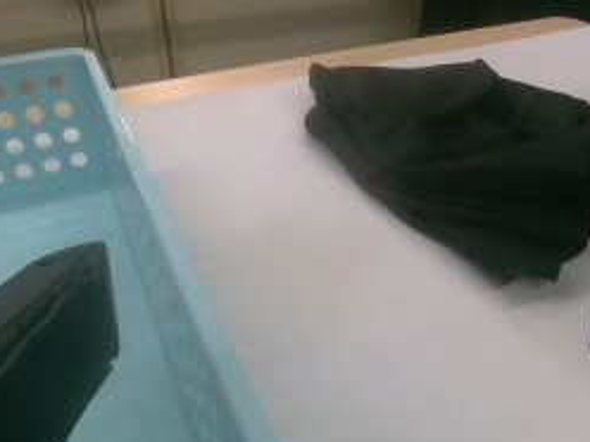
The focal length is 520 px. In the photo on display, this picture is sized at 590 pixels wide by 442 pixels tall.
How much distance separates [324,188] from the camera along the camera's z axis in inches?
12.64

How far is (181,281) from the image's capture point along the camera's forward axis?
5.17 inches

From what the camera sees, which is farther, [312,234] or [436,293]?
[312,234]

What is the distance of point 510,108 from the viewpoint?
348 millimetres

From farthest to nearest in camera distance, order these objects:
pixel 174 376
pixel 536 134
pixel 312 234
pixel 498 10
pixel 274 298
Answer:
1. pixel 498 10
2. pixel 536 134
3. pixel 312 234
4. pixel 274 298
5. pixel 174 376

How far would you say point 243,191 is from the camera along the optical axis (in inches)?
12.58

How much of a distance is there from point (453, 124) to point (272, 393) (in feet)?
0.698

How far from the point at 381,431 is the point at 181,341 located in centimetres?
8.9

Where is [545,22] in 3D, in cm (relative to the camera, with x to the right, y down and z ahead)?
(33.1, -26.2, 67.6)

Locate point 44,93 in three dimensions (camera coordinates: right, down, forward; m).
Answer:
(-0.136, -0.069, 0.281)

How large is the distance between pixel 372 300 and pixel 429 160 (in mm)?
103

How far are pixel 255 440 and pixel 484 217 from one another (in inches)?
8.13

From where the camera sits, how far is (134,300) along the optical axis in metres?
0.243

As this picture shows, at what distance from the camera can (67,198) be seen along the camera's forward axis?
1.013 ft

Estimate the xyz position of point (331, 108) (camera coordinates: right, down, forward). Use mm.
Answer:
(26, -79, 363)

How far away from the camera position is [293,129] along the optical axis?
0.385 metres

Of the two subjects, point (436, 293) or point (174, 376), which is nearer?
point (174, 376)

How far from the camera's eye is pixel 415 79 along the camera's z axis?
368 millimetres

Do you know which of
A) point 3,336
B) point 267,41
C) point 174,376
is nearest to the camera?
point 3,336

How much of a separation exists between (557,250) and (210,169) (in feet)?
0.691

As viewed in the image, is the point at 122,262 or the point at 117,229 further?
the point at 117,229

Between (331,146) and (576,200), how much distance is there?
0.525 ft

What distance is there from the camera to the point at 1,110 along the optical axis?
277 mm
